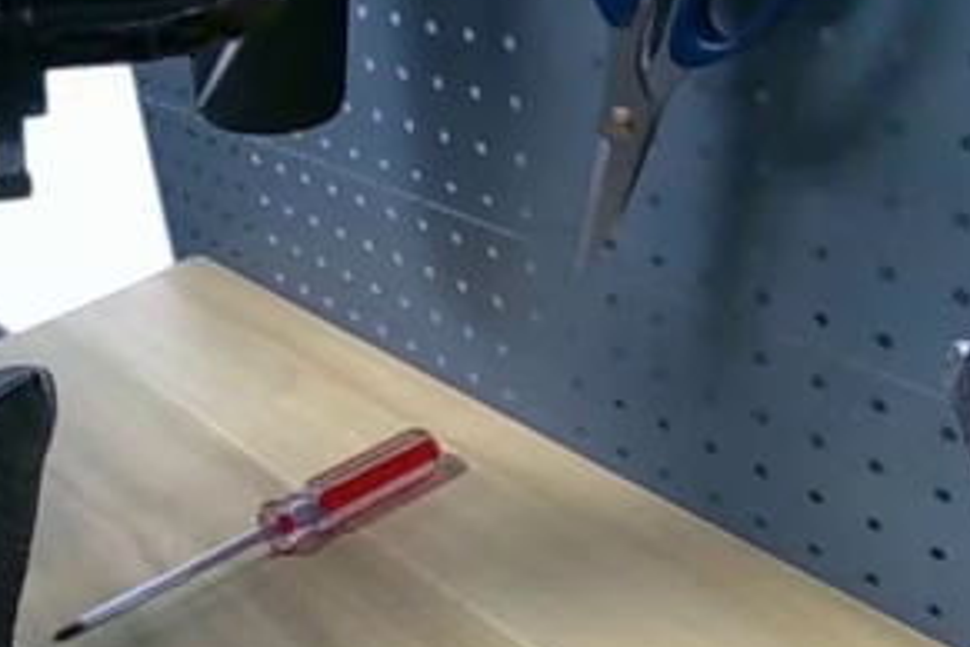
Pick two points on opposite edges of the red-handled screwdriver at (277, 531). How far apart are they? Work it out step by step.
Actual size ≈ 16.5 cm
Edge pixels: (95, 629), (439, 445)
Apparent size = √((439 − 95)² + (629 − 445)²) = 390 px
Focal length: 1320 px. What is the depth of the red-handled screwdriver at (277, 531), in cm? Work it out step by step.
Distance = focal length × actual size ÷ apparent size = 1320 × 16.5 ÷ 390 = 55.8 cm
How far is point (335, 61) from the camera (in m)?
0.498
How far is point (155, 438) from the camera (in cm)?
63.1
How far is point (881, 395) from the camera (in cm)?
42.3
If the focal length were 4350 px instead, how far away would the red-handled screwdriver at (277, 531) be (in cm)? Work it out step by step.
Distance = focal length × actual size ÷ apparent size = 4350 × 16.5 ÷ 390 = 184.0 cm
